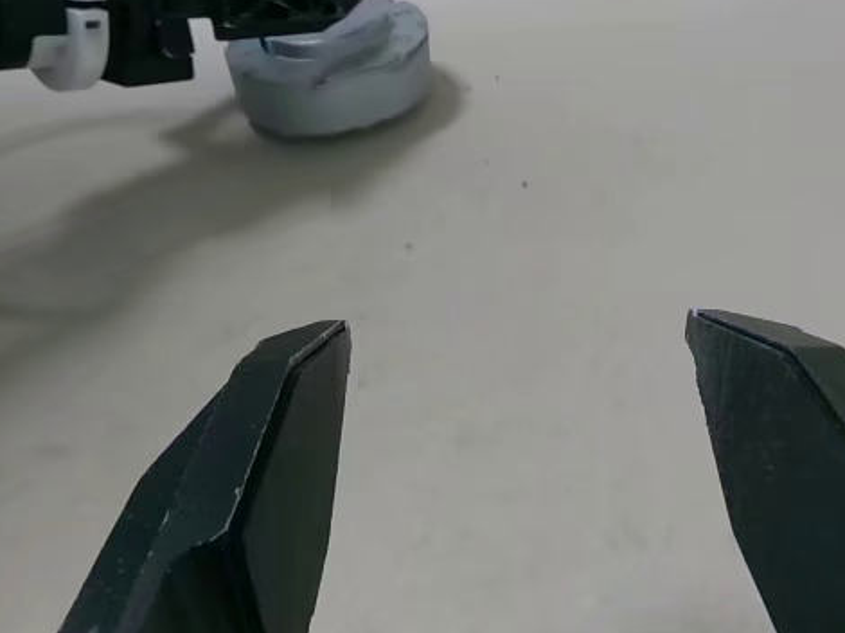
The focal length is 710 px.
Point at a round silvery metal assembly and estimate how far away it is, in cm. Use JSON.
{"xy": [356, 74], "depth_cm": 29.2}
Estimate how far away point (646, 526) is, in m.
0.166
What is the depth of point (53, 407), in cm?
21.2
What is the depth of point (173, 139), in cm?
32.3
